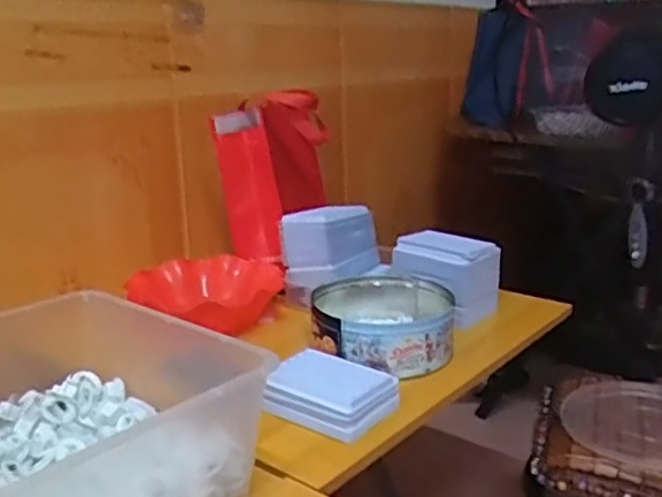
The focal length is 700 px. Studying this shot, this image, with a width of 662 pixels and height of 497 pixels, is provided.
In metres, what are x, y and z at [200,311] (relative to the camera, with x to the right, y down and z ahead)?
(-0.159, 0.076, 0.850)

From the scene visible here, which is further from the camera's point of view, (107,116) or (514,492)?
(514,492)

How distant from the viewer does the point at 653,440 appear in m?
0.93

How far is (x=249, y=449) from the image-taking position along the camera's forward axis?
56.9cm

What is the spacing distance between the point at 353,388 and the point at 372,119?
0.71m

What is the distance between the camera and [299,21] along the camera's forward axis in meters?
1.11

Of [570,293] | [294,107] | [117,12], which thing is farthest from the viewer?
[570,293]

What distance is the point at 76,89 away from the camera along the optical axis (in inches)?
36.55

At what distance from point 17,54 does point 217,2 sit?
41.4 cm

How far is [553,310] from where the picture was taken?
1.06m

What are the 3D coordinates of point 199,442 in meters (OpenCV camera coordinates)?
(-0.110, 0.162, 0.583)

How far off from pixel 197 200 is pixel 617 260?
1.03 meters

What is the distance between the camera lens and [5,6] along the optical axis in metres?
0.86

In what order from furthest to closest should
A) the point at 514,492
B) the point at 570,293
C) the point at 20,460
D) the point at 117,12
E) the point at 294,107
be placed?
1. the point at 570,293
2. the point at 514,492
3. the point at 294,107
4. the point at 117,12
5. the point at 20,460

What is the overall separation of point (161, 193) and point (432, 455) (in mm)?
805

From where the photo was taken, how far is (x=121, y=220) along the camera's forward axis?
1065 millimetres

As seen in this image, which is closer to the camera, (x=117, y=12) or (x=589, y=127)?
(x=117, y=12)

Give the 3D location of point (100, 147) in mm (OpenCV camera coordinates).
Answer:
(-329, -144, 994)

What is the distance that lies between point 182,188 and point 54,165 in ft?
0.73

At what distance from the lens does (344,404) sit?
697mm

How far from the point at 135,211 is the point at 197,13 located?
31.0 centimetres

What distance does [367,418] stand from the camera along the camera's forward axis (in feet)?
2.29

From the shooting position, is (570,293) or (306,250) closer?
(306,250)
